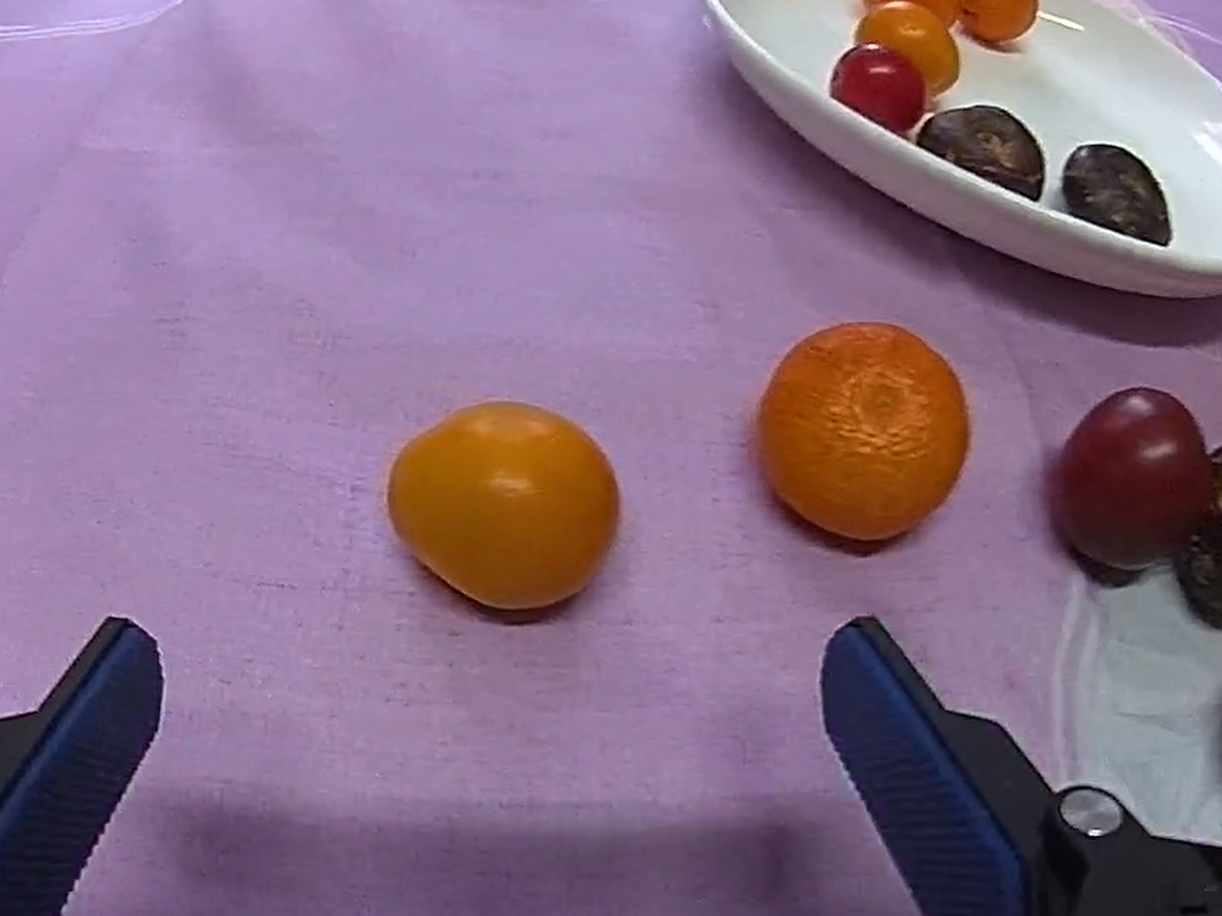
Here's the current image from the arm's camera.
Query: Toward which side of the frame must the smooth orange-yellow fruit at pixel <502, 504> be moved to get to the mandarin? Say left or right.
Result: right
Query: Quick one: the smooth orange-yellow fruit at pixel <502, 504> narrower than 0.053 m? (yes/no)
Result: Yes.
